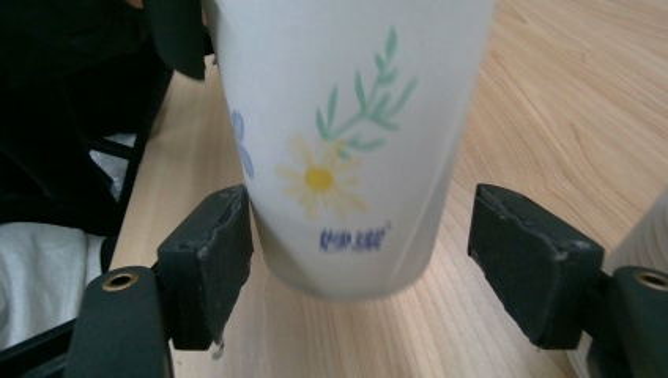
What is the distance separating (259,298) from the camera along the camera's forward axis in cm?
20.6

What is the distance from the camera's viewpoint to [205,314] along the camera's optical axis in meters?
0.07

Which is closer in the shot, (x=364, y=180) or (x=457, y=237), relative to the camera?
(x=364, y=180)

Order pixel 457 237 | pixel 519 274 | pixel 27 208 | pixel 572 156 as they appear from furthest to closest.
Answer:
pixel 27 208
pixel 572 156
pixel 457 237
pixel 519 274

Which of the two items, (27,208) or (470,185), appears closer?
(470,185)

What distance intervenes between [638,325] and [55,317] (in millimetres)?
314

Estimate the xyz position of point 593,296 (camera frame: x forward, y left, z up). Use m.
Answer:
(0.064, -0.049, -0.020)

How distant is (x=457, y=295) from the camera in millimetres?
184

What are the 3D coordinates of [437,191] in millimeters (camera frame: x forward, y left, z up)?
(100, -30, -1)

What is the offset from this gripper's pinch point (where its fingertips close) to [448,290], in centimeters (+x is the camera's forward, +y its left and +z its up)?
(7.5, -5.4, -4.9)

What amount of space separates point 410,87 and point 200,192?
0.24 m

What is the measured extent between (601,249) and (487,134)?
210 mm

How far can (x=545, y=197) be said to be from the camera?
0.21 m

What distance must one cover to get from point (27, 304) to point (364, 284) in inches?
10.19

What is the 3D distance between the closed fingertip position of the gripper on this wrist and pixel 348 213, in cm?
1.7

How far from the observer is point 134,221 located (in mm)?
270

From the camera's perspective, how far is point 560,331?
70mm

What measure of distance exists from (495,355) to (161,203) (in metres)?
0.26

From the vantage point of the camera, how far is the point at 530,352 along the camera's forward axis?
0.16 m

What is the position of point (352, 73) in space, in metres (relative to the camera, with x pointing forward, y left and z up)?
(0.065, -0.004, 0.022)

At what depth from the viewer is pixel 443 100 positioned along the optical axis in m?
0.08

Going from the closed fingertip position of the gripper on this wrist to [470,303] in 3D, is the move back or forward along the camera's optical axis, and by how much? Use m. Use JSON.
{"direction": "forward", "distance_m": 0.068}

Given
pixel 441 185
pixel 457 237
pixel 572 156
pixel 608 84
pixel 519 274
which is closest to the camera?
pixel 519 274

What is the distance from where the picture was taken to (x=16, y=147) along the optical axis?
35.1cm

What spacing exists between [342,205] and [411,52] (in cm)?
4.4

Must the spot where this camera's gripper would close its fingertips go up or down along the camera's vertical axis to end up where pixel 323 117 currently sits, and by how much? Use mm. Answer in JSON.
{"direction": "up", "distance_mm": 24}

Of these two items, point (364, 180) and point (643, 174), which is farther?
point (643, 174)
